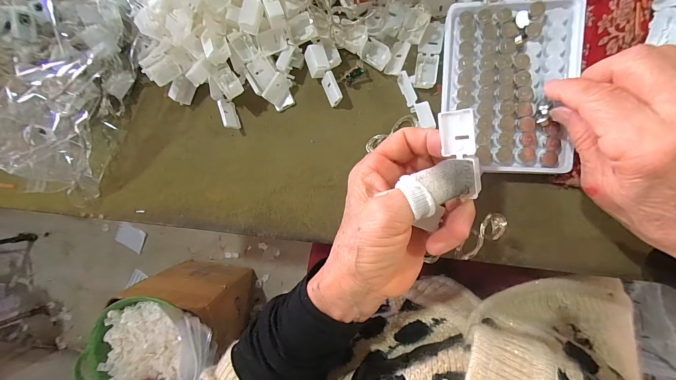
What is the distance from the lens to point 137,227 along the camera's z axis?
119.0 centimetres

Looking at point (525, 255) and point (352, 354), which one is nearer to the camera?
point (525, 255)

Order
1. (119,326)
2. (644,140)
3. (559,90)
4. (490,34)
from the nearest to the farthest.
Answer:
(644,140), (559,90), (490,34), (119,326)

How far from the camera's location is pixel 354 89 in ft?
0.889

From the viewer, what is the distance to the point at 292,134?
0.286 m

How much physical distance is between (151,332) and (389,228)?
83.7cm

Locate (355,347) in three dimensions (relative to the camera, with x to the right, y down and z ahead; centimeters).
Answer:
(1.8, 15.9, 29.2)

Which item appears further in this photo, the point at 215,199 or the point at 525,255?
the point at 215,199

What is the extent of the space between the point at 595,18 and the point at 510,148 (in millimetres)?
111

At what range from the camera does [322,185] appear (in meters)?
0.281

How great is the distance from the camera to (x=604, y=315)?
298 millimetres

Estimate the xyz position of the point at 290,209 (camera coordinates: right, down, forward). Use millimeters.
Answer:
(-47, 19, 289)

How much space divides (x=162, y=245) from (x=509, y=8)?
4.695 feet

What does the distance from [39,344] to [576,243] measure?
1467 mm

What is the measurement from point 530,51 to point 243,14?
0.229 m

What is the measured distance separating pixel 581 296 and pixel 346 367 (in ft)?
0.825

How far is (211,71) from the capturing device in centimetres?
27.1

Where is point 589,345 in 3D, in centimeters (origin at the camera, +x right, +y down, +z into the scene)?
(25.4, 15.7, 29.3)

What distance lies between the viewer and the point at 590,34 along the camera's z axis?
219mm

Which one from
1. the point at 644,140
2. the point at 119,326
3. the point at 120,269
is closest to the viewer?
the point at 644,140

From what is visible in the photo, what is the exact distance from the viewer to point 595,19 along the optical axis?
21.6 centimetres

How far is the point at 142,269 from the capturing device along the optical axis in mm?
1185
